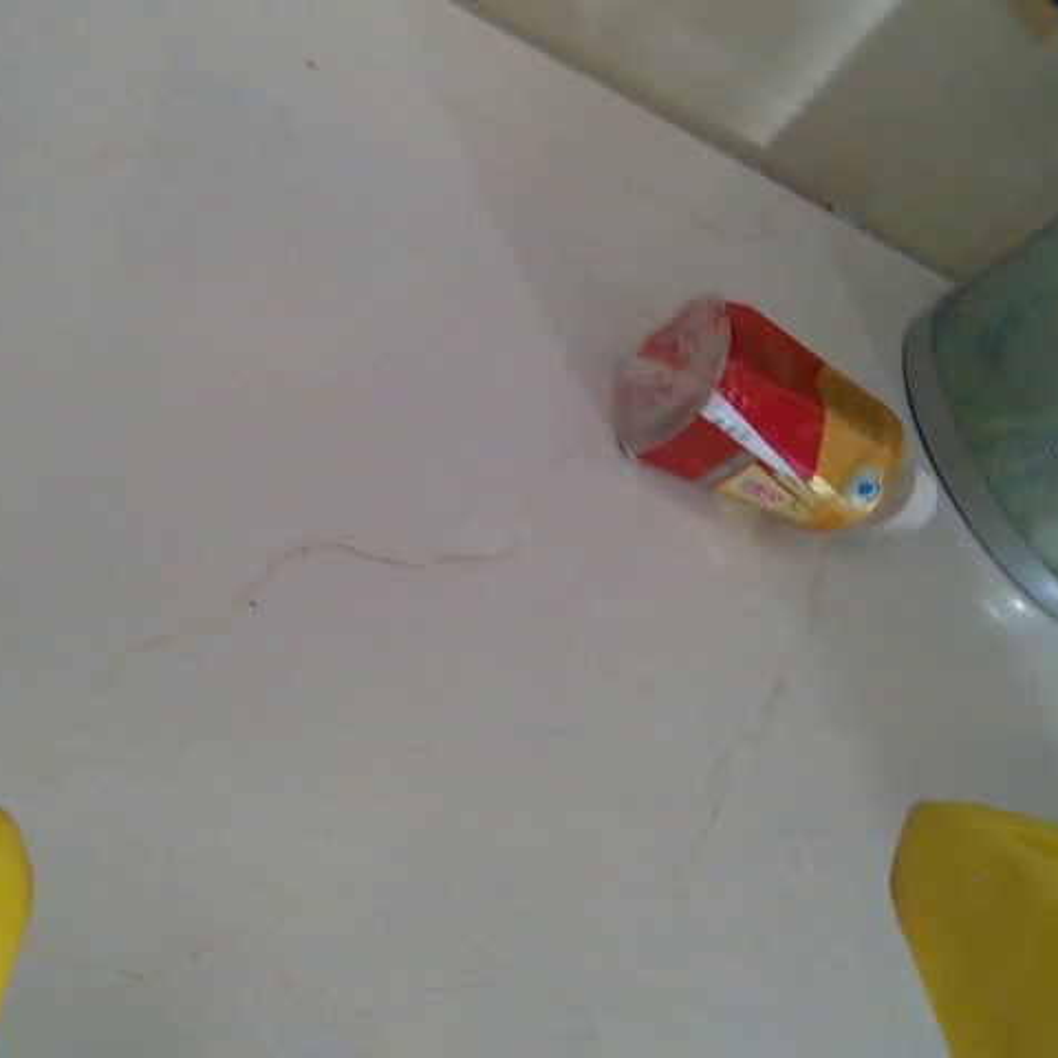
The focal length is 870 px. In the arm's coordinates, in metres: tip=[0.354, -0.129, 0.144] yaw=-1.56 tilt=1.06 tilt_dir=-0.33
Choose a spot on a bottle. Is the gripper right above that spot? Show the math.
Bottle: pixel (763, 419)
Going straight down, the gripper lands at: (165, 935)
Gap right in the image ≈ 0.163 m
Gap up in the image ≈ 0.160 m
Image right, in the arm's axes = (cos(yaw), sin(yaw)) = (cos(-1.56), sin(-1.56)) = (0.011, -1.000)
Image up, in the arm's axes = (-sin(yaw), cos(yaw)) = (1.000, 0.011)
Move = gap right × image right + gap up × image up = 0.163 × (0.011, -1.000) + 0.160 × (1.000, 0.011) = (0.162, -0.161) m
Goal = tip + move = (0.354, -0.129) + (0.162, -0.161) = (0.516, -0.290) m
Distance to move = √(0.162² + (-0.161)²) = 0.228 m
Lined up (within 0.02 m)? 0.228 ≥ 0.02, so no
